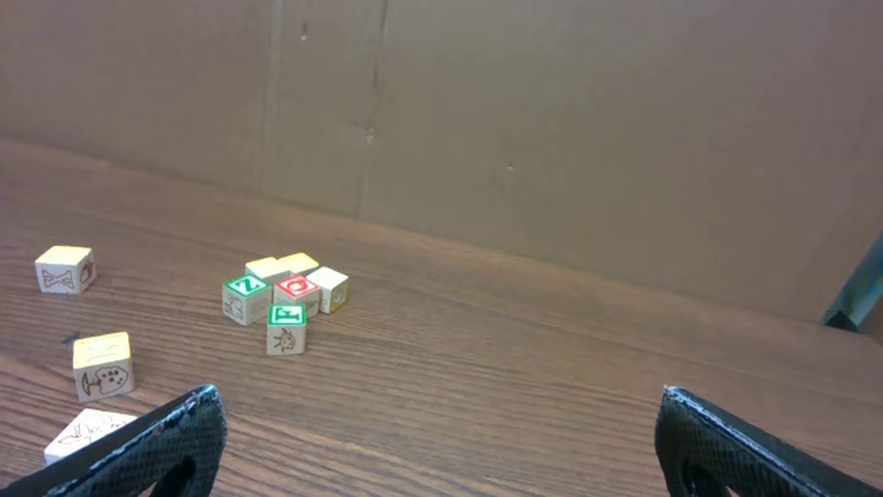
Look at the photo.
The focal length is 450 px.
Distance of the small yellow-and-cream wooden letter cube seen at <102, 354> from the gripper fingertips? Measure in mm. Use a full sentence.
The small yellow-and-cream wooden letter cube seen at <102, 354> is located 302 mm from the end effector's fingertips.
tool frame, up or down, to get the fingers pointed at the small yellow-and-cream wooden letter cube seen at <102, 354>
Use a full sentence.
In the end effector's frame, the vertical direction toward the small yellow-and-cream wooden letter cube seen at <102, 354> is down.
